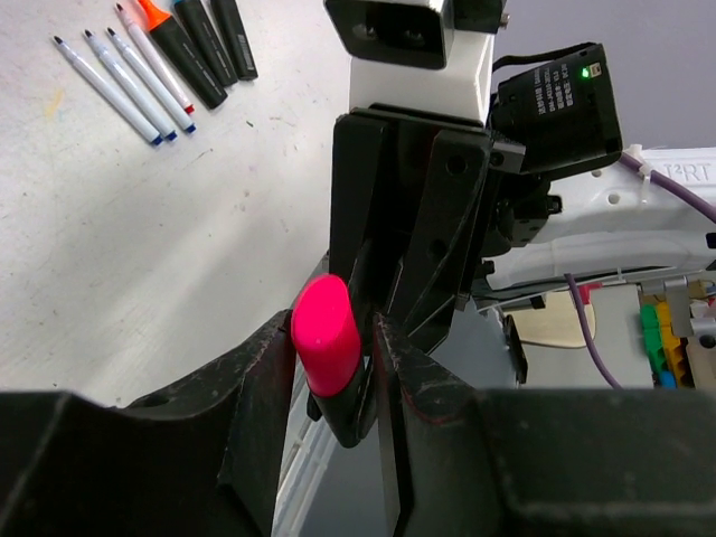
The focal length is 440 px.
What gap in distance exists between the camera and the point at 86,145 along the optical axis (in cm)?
29.1

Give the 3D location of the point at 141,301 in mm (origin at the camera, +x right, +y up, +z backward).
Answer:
(-144, -20, -302)

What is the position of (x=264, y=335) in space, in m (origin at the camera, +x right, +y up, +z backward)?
(-0.023, -0.017, -0.118)

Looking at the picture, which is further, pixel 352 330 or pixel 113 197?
pixel 113 197

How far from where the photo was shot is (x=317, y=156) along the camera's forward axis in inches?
19.84

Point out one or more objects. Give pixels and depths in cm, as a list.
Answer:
- magenta cap (324, 333): 12.2 cm
- white arm link (677, 179): 30.2 cm

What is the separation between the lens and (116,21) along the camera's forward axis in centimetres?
32.4

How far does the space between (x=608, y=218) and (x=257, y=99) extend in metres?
0.33

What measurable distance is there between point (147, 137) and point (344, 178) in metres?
0.22

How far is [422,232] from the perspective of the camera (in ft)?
0.57

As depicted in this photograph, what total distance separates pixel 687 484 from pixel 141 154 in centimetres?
35.7

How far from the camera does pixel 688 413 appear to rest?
1.32 inches

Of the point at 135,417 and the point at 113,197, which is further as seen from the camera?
the point at 113,197

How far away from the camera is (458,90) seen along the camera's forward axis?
0.17 metres

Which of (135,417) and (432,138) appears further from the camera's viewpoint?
(432,138)

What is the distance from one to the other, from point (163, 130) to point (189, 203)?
58 millimetres

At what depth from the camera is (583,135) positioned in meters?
0.22

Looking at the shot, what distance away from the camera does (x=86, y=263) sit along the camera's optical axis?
0.910ft
